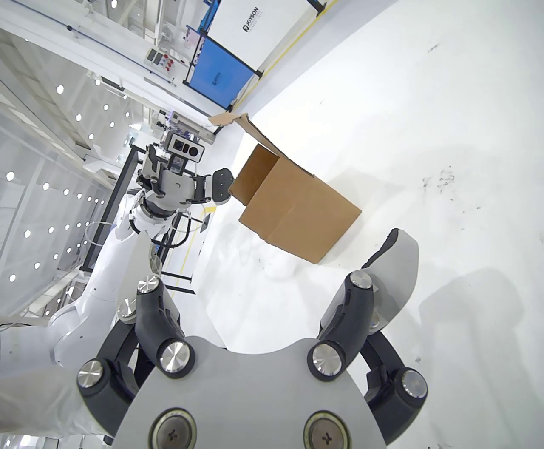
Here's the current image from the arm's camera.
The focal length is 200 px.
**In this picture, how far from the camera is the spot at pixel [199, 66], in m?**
3.05

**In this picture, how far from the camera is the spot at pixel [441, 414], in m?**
0.11

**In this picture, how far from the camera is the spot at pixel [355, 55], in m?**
0.31

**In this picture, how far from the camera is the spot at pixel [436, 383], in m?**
0.12

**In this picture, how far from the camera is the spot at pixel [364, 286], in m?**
0.07

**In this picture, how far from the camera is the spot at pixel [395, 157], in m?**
0.20

